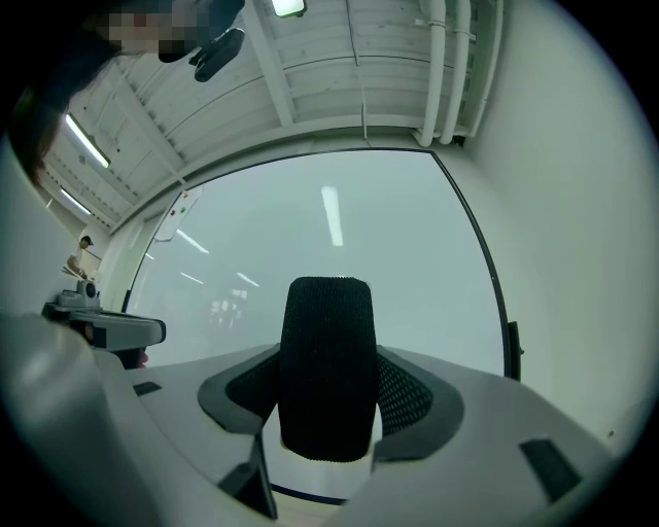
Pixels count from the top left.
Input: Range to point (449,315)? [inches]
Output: 8.6
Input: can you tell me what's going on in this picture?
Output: it's a fisheye view from a gripper in front of a big whiteboard, in a white room with exposed beams and pipes on the ceiling.
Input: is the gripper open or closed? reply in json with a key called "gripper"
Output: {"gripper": "closed"}
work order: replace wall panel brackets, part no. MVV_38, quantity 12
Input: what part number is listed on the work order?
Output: the part number is MVV_38.
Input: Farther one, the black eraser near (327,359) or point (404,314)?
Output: point (404,314)
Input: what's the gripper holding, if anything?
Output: a black, eraser-like block
